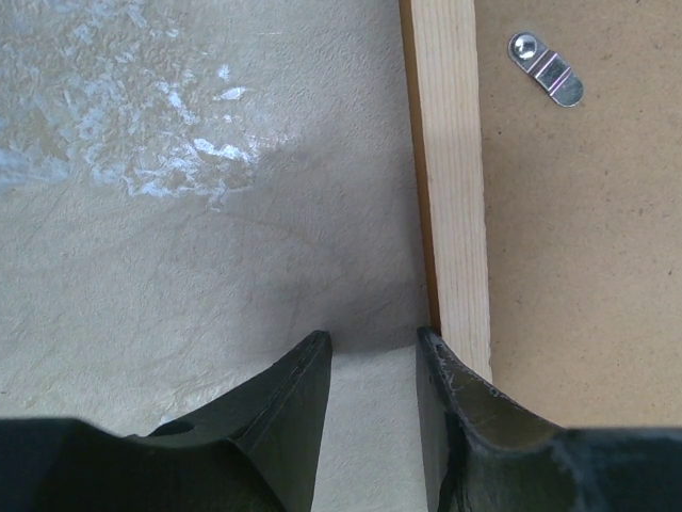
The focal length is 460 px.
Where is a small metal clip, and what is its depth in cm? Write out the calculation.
Location: (536, 59)
Edges: (513, 36), (579, 100)
Size in pixels = √((579 − 513)² + (100 − 36)²) = 92 px
Real size ≈ 2.7 cm
Depth = focal length × real size / size in pixels = 460 × 2.7 / 92 = 13.5 cm
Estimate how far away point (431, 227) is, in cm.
13.1
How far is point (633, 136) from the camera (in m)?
0.14
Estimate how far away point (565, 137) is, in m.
0.14
